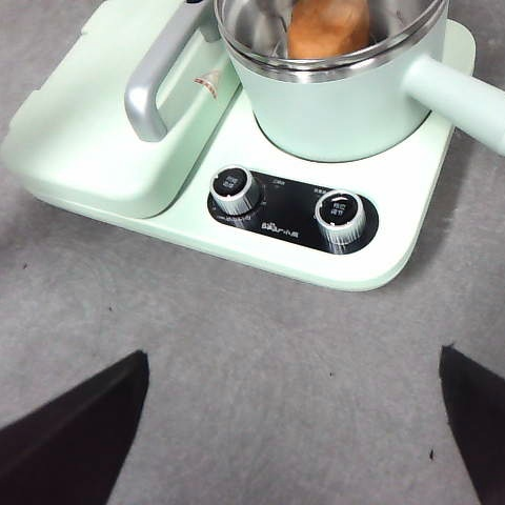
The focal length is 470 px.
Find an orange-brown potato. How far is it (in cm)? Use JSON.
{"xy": [328, 28], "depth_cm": 31.5}
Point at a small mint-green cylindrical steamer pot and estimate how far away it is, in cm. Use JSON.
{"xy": [344, 107], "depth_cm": 31.0}
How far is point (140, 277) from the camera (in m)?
0.420
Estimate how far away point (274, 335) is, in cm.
36.8
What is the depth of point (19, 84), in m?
0.594
